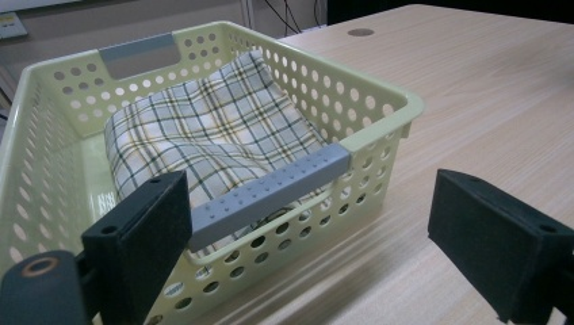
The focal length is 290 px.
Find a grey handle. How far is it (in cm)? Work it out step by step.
Position in the image: (252, 201)
Edges: (258, 178), (274, 210)
Apparent span = √((274 - 258)² + (210 - 178)²) = 36 px
Actual span ≈ 1.5 cm
Distance = focal length × actual span / apparent span = 290 × 1.5 / 36 = 12.1 cm
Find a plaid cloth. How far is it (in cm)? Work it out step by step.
Position in the image: (219, 127)
Edges: (114, 177), (288, 99)
Apparent span = √((288 - 114)² + (177 - 99)²) = 191 px
Actual span ≈ 14.6 cm
Distance = focal length × actual span / apparent span = 290 × 14.6 / 191 = 22.2 cm
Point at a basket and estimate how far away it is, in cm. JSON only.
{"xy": [56, 183], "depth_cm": 19.5}
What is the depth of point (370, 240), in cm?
19.3
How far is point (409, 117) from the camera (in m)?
0.152
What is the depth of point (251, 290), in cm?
17.2
